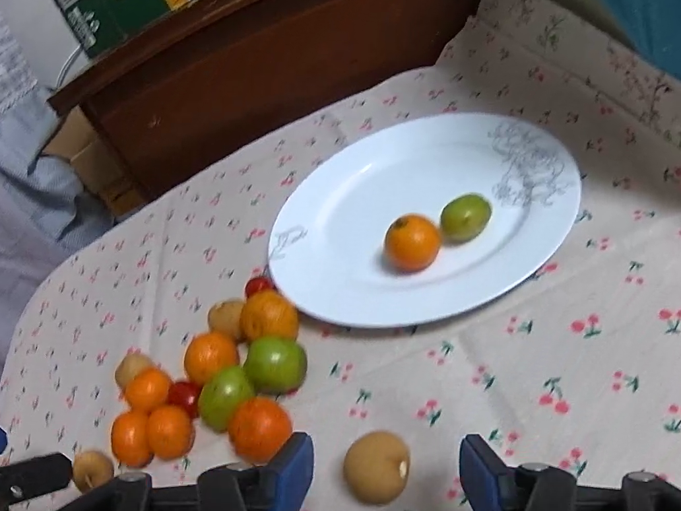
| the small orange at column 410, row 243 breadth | 3.0 centimeters |
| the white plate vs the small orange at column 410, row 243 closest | The small orange |
